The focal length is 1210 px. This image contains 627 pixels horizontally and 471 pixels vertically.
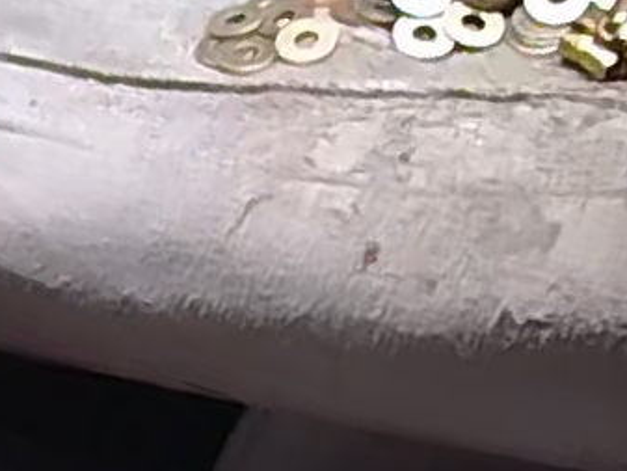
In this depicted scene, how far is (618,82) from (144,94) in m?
0.158

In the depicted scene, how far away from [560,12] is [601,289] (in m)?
0.118

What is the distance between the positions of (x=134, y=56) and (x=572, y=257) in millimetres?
176

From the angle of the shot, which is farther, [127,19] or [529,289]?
[127,19]

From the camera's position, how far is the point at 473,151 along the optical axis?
0.374 meters

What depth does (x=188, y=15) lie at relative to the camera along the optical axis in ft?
1.464

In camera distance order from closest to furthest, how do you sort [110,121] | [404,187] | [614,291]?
[614,291]
[404,187]
[110,121]

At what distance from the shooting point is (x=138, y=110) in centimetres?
40.6

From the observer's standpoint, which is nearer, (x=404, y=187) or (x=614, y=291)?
(x=614, y=291)

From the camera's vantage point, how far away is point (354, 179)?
0.369 meters

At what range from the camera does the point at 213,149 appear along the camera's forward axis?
38.6cm

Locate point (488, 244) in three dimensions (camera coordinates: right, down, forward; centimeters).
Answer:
(5.0, 0.3, 34.7)

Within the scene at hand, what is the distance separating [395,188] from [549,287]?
5.9cm

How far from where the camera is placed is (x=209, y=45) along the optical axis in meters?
0.430

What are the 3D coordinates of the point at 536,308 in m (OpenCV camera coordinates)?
(0.062, 0.020, 0.335)

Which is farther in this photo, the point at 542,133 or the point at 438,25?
the point at 438,25

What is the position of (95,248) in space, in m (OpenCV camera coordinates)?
(-0.066, 0.004, 0.371)

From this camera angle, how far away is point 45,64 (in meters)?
0.429

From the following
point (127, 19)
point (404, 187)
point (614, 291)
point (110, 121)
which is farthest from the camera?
point (127, 19)

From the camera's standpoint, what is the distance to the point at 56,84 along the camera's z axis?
1.386ft

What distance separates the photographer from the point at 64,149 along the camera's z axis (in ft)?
1.300

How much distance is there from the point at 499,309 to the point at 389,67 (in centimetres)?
10.5

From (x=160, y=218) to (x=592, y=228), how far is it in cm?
12.9
